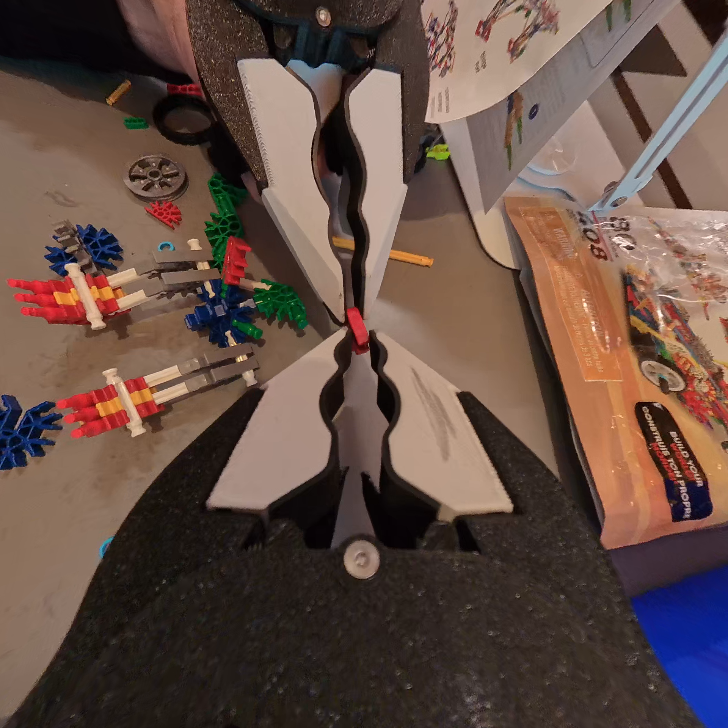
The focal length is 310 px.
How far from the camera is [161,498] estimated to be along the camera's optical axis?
64 mm

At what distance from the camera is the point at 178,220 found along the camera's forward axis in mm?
207

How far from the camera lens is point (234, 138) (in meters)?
0.11

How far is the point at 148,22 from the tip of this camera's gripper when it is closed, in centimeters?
22.3

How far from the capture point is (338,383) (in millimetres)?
103

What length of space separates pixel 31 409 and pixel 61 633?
0.347 ft

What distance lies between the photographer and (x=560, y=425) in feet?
0.67

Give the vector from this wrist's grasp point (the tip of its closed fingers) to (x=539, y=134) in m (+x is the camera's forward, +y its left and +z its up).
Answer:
(0.024, -0.101, 0.118)

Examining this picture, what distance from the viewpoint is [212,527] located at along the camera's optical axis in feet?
0.20

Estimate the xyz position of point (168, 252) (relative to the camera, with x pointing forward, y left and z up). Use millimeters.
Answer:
(157, 100, 57)

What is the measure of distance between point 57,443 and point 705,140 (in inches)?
24.07

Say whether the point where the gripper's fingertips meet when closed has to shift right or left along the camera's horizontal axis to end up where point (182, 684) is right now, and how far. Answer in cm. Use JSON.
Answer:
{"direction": "left", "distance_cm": 2.4}

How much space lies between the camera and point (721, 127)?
1.090 feet

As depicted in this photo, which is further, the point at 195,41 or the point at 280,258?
the point at 280,258

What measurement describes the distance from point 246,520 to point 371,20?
172 mm

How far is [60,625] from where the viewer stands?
138 millimetres

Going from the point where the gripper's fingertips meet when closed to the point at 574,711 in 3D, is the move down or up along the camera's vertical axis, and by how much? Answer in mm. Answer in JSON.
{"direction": "down", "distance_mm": 57}

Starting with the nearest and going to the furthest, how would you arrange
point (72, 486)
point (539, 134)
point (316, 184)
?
point (316, 184) → point (72, 486) → point (539, 134)

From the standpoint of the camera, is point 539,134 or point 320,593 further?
point 539,134

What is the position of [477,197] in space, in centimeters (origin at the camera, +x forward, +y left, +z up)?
(24.8, -9.2, 13.6)

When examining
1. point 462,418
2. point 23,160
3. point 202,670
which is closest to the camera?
point 202,670

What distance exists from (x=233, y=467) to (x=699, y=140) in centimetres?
52.4

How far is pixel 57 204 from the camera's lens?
7.81 inches

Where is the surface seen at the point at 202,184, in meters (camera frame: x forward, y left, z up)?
(0.219, 0.116, 0.129)

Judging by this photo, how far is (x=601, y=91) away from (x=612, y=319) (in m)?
0.29

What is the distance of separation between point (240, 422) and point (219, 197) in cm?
19.0

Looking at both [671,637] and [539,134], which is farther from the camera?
[539,134]
